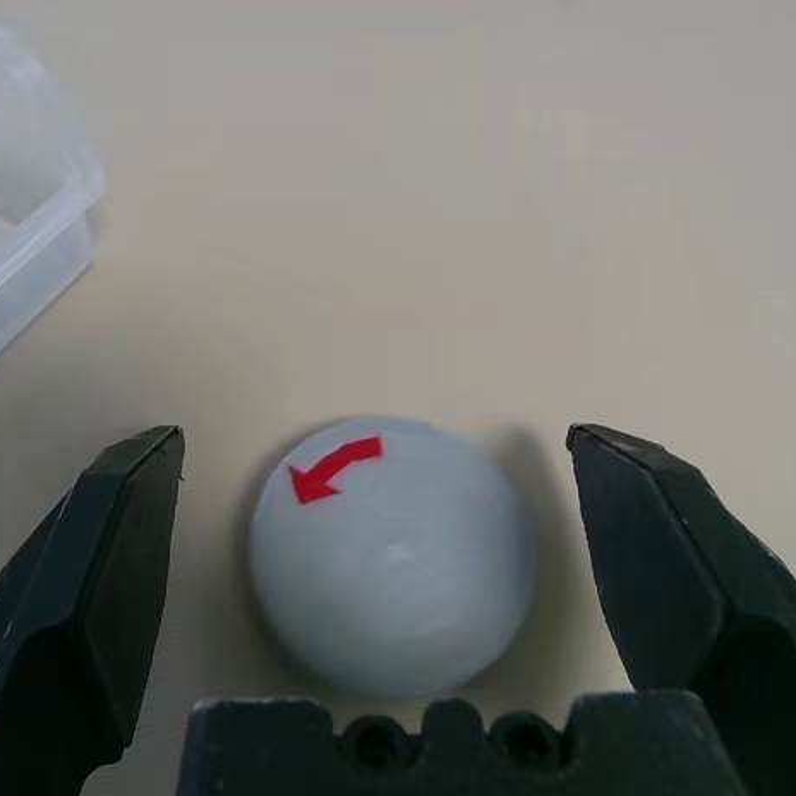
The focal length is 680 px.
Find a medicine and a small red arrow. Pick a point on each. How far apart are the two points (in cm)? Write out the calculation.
Medicine: pixel (391, 556), depth: about 11.8 cm
Small red arrow: pixel (311, 484), depth: about 12.6 cm
Difference in the image plane: about 1.8 cm
Depth difference = 12.6 - 11.8 = 0.8 cm
Straight-line distance = sqrt(difference in the image plane^2 + depth difference^2) = sqrt(1.8^2 + 0.8^2) = 2.0 cm
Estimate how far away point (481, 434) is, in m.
0.135
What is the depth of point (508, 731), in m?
0.060
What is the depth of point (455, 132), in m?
0.178
